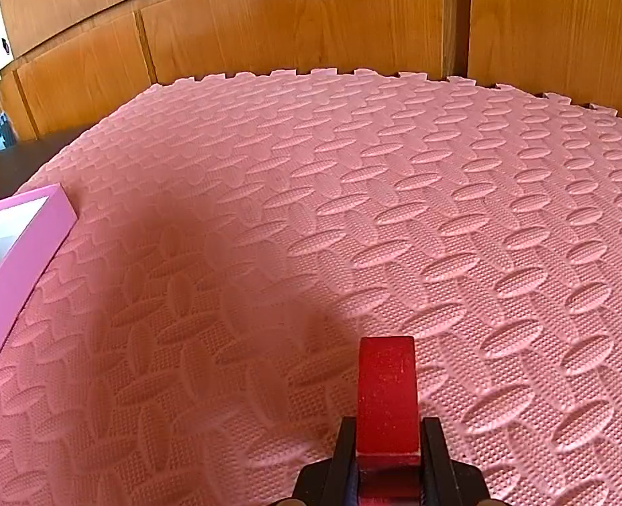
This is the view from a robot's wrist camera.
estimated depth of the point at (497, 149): 24.6 cm
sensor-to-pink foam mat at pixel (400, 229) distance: 19.5 cm
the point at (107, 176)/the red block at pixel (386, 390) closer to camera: the red block at pixel (386, 390)
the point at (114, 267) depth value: 21.1 cm
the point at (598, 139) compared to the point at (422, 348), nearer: the point at (422, 348)
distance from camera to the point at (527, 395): 12.1 cm
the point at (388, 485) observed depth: 9.1 cm
